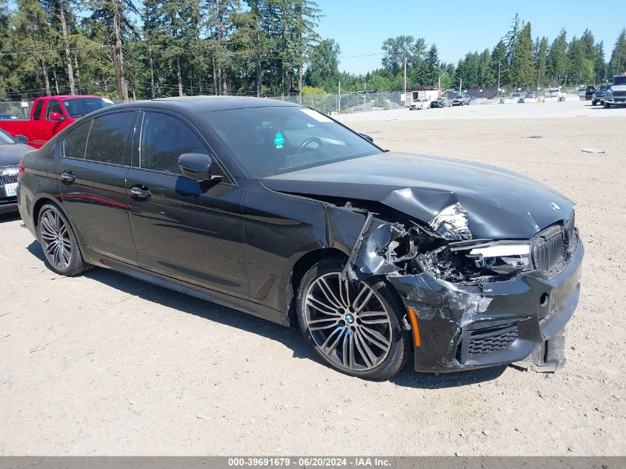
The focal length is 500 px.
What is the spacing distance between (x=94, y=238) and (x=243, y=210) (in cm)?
205

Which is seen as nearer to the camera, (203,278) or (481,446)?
(481,446)

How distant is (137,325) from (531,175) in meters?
8.18

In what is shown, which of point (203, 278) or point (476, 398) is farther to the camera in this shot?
point (203, 278)

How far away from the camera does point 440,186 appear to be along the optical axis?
3.16m

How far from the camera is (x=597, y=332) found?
365 cm

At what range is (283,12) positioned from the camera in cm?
7712

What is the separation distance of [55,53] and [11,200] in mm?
59013

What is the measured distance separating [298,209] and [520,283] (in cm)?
140

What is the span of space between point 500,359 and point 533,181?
1666 millimetres

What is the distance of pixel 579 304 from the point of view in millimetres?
4094

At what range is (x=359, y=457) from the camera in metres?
2.58

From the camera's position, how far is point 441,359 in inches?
112

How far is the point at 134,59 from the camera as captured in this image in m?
62.3

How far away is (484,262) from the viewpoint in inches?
111

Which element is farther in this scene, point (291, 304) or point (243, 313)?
point (243, 313)

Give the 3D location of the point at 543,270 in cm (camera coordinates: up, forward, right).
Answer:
(-21, 295, 135)

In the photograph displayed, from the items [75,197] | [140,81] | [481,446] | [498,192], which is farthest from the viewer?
[140,81]

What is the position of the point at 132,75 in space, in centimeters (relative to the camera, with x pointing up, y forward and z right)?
(1934, 6147, -2205)

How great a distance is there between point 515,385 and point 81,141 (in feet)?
14.4

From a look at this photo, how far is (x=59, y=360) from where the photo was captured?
3.68 meters

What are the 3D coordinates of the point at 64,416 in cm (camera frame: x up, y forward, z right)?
(-109, 303, -149)

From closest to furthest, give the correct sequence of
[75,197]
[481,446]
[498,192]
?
[481,446] → [498,192] → [75,197]
